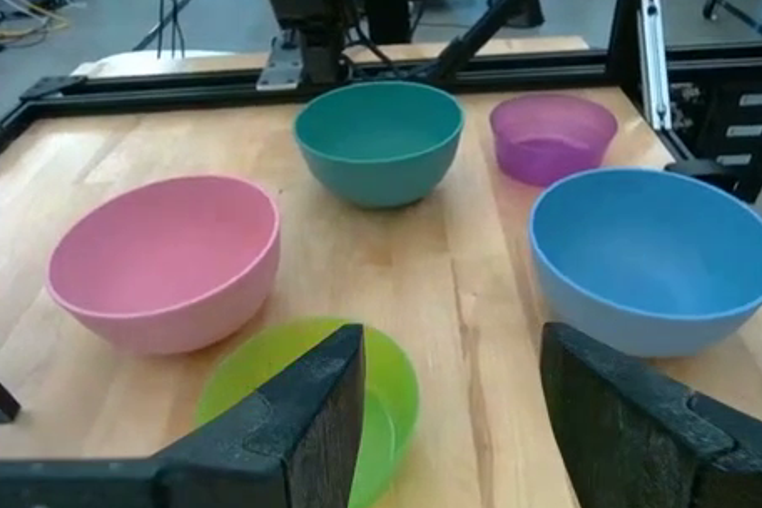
Query: From where the camera stands, is the green bowl at pixel [271, 350] or the blue bowl at pixel [657, 254] closer?
Result: The green bowl, I think.
Query: width of the teal bowl at pixel [378, 131]?
Result: About 5.4 inches.
Query: The pink bowl at pixel [166, 258]: how wide?
Result: The pink bowl at pixel [166, 258]: about 5.7 inches.
Query: Work out how far the teal bowl at pixel [378, 131] is from the pink bowl at pixel [166, 258].
Result: Looks like 9.1 inches.
